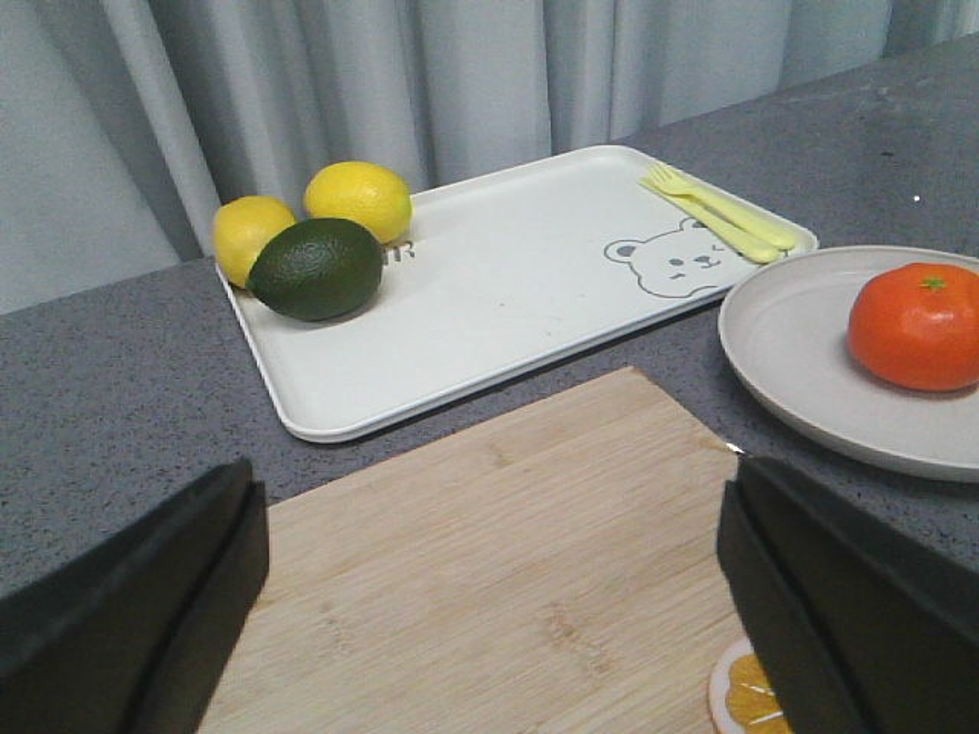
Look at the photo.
is it lined up with the wooden cutting board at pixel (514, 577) within 5 centimetres or not no
In the left-right direction, how far is the dark green fruit from the fingers (cm)? left 10.3 centimetres
What's the distance between the gripper's fingertips and the plate at pixel (783, 317) (cm)? 40.0 centimetres
How far left or right should I steer the arm to line up with the white tray at pixel (531, 263) (cm)? right 3.7 centimetres
